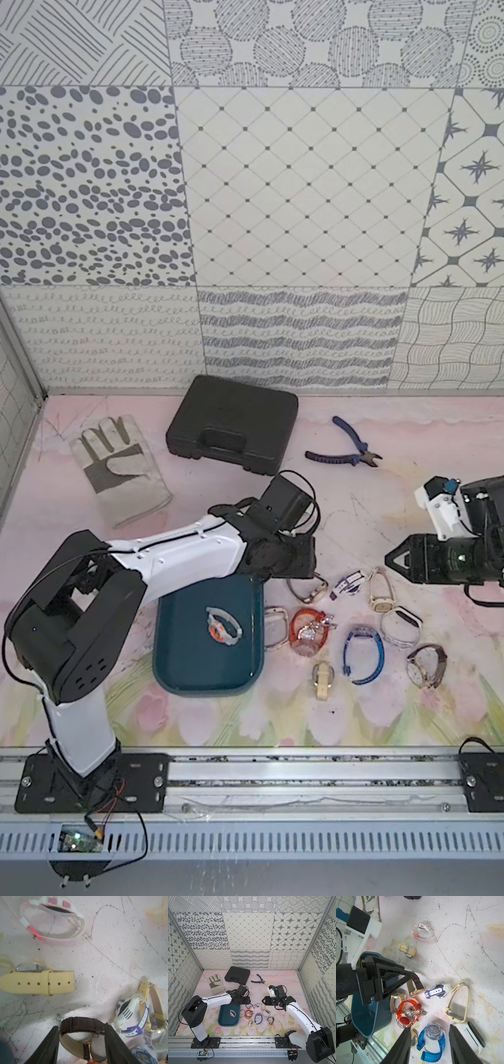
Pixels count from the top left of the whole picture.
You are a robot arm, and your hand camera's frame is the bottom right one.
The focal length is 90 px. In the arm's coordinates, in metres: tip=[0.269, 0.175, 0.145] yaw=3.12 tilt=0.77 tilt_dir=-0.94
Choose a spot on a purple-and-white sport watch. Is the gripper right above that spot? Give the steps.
Purple-and-white sport watch: at (436, 990)
Where the gripper would land: (459, 1009)
Gap right in the image ≈ -0.040 m
Gap up in the image ≈ 0.039 m
Image right, in the arm's axes = (cos(yaw), sin(yaw)) = (cos(3.12), sin(3.12)) = (-1.000, 0.022)
Image up, in the arm's axes = (-sin(yaw), cos(yaw)) = (-0.022, -1.000)
Move = gap right × image right + gap up × image up = -0.040 × (-1.000, 0.022) + 0.039 × (-0.022, -1.000) = (0.039, -0.040) m
Target = tip + move = (0.269, 0.175) + (0.039, -0.040) = (0.308, 0.135) m
Length of the move = √(0.039² + (-0.040)²) = 0.056 m
Lined up (within 0.02 m)? 0.056 ≥ 0.02, so no
